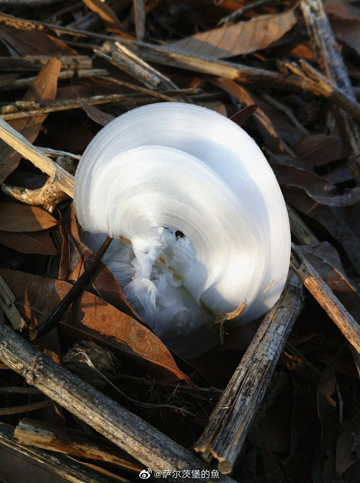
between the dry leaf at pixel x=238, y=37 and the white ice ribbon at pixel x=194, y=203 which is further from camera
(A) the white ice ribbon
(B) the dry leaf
(B) the dry leaf
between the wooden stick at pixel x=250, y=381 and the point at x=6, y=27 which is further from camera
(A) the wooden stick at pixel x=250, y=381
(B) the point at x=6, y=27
(B) the point at x=6, y=27
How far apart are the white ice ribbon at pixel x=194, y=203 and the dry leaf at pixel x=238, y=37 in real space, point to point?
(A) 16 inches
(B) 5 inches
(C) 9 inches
(B) 5 inches
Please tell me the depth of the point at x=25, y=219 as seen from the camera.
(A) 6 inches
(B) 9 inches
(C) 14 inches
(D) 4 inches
(B) 9 inches
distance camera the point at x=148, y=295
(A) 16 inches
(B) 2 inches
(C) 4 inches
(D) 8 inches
(D) 8 inches
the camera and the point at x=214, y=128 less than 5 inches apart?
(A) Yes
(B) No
(B) No
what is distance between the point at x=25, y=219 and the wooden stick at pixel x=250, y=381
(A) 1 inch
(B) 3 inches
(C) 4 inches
(C) 4 inches
